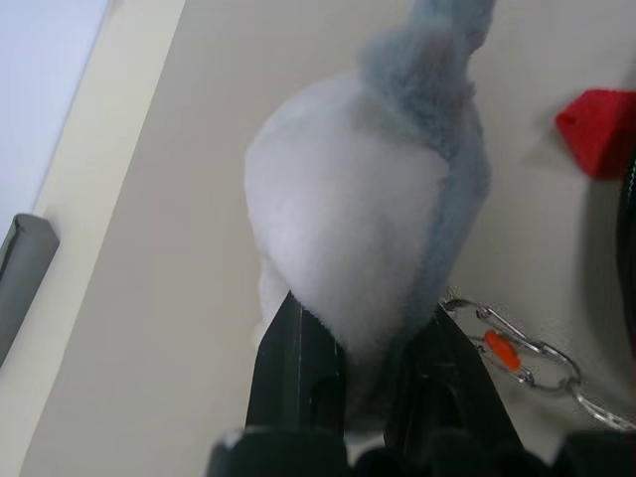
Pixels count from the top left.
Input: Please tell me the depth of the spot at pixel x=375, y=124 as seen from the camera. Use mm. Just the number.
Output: 68
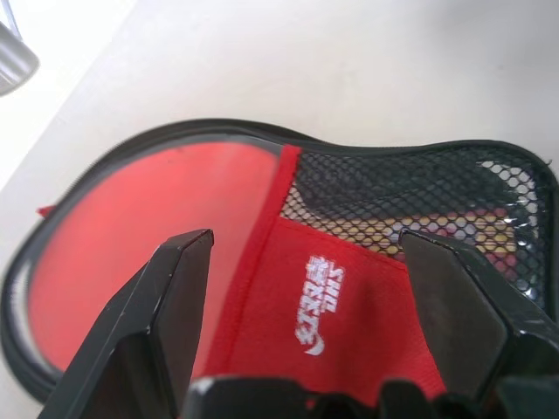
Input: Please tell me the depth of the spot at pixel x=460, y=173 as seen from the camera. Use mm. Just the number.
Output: 136
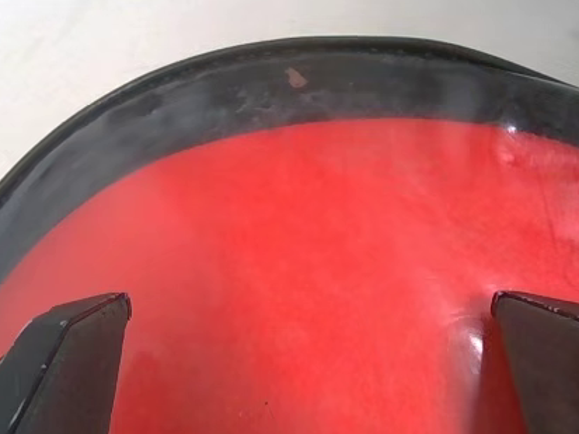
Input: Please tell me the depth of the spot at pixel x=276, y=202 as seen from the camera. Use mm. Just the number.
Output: 128
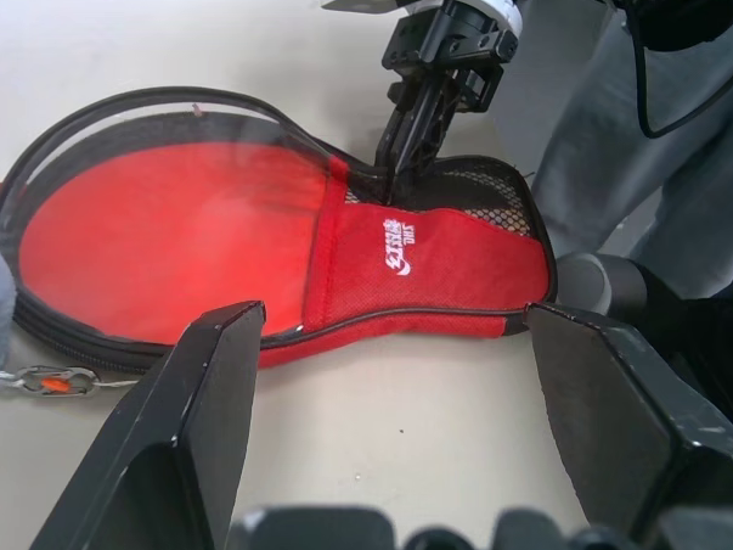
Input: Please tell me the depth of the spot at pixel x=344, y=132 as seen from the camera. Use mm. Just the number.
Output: 332
